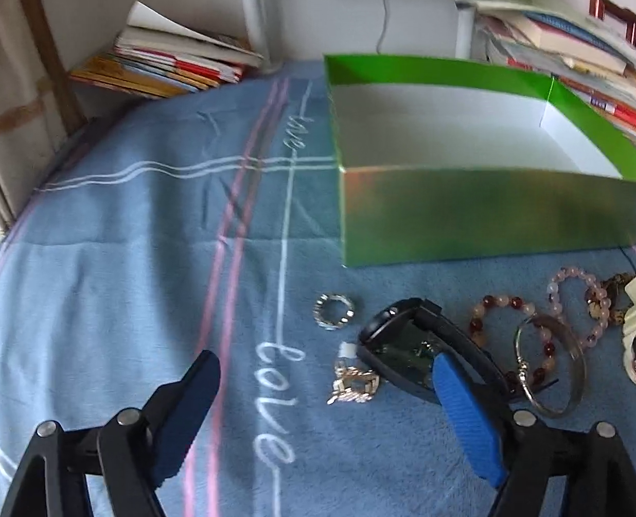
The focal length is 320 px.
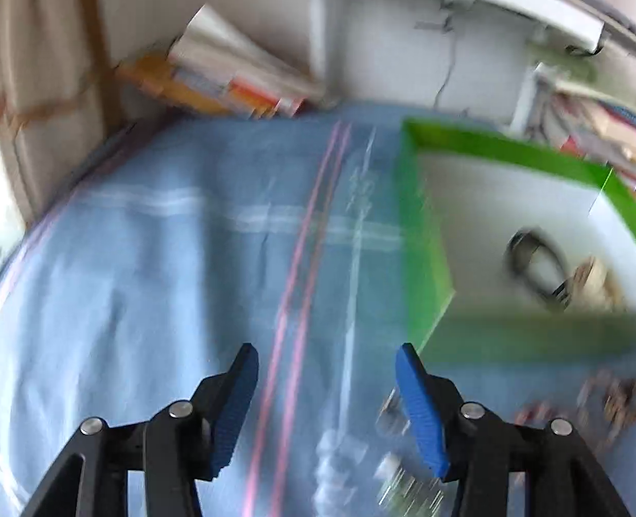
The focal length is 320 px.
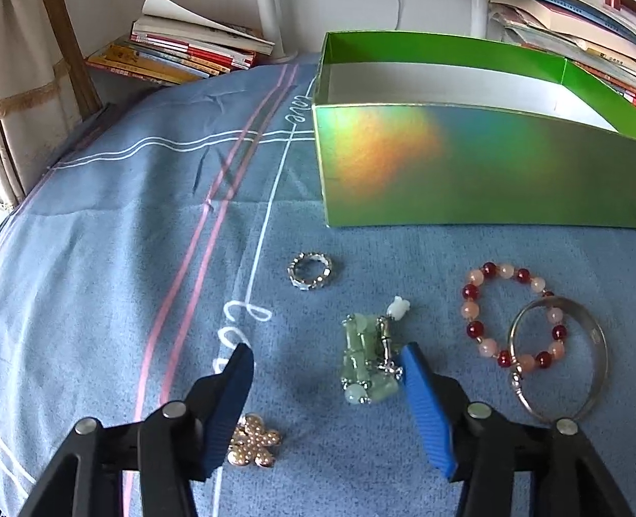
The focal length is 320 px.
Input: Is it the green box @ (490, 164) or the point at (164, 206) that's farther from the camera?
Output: The point at (164, 206).
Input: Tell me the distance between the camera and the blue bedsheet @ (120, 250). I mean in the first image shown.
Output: 8.8 inches.
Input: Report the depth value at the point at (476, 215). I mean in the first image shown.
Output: 6.2 inches.
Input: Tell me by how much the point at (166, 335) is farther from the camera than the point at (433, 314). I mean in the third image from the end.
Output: 1.1 inches.
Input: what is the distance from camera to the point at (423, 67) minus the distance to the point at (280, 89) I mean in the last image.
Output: -2.8 inches.
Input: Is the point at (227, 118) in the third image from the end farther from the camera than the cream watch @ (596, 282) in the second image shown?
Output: Yes.
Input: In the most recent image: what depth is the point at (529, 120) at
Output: 4.4 inches.
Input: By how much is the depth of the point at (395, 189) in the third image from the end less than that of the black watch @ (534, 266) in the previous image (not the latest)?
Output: 3.7 inches.
